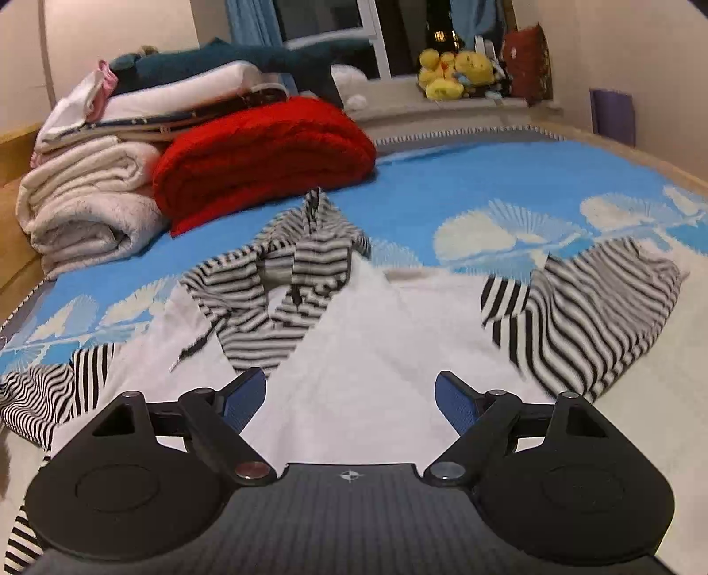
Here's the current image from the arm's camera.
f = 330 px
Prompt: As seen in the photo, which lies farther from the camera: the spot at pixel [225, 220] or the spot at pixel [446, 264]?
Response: the spot at pixel [225, 220]

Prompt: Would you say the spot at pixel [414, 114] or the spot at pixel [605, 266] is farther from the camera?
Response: the spot at pixel [414, 114]

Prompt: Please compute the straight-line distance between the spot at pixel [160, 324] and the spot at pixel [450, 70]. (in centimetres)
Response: 146.6cm

